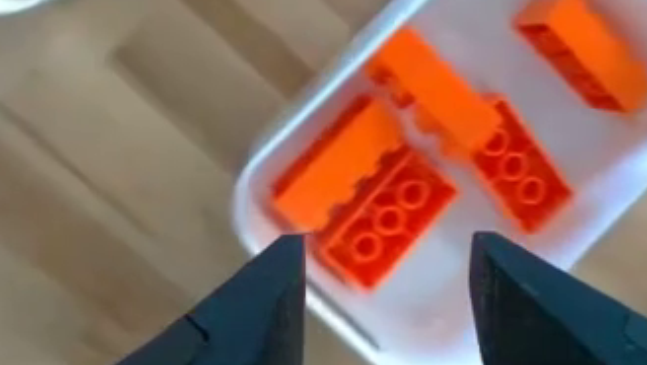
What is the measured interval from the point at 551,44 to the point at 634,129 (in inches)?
2.37

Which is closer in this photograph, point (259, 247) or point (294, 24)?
point (259, 247)

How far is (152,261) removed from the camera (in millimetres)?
306

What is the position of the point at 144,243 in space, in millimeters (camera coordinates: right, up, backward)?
(-83, -28, -303)

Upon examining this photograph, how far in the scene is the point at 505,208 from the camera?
11.95 inches

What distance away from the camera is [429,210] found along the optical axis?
30.0 cm

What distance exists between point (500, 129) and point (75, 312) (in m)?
0.216

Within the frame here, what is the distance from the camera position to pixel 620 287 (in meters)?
0.358

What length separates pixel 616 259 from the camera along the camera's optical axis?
13.94 inches

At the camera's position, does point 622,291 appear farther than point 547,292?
Yes

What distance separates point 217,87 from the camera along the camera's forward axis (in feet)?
0.966

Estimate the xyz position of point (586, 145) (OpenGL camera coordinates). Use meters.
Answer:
(0.135, 0.019, -0.325)

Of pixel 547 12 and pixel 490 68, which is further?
pixel 490 68

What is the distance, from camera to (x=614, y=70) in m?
0.291

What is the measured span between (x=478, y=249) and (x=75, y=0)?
0.776ft

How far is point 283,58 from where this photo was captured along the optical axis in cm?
29.7

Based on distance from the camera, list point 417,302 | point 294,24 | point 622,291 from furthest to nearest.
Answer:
point 622,291, point 417,302, point 294,24

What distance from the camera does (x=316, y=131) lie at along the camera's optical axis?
0.981ft

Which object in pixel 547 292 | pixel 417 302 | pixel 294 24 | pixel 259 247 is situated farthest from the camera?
pixel 417 302

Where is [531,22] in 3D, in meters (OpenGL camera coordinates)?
(0.096, 0.074, -0.291)

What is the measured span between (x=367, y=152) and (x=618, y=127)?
134 millimetres

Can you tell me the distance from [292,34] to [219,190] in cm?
8.1

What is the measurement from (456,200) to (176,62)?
0.493ft
